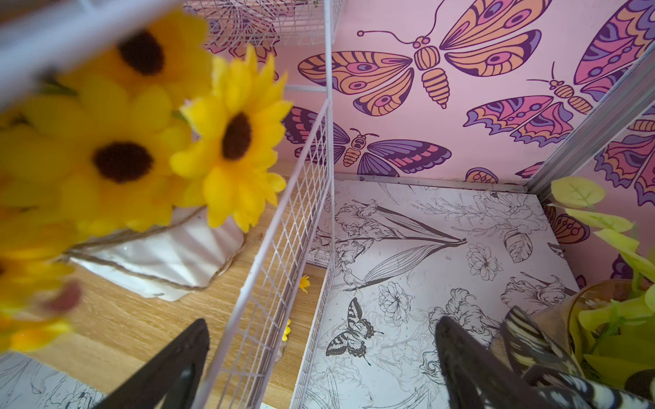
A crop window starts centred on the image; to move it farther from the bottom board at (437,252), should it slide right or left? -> left
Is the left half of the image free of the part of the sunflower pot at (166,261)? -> no
